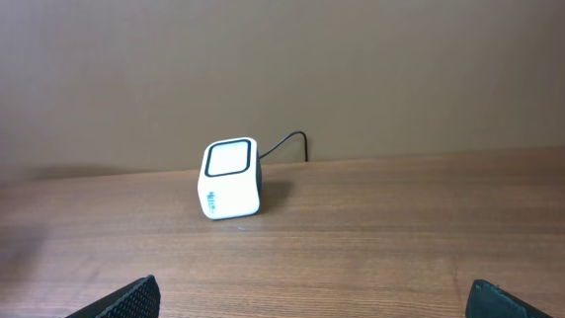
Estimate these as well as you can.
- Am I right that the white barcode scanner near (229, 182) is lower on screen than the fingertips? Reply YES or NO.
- NO
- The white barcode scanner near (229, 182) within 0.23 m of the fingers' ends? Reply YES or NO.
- NO
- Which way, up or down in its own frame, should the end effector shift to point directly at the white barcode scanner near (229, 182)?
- down
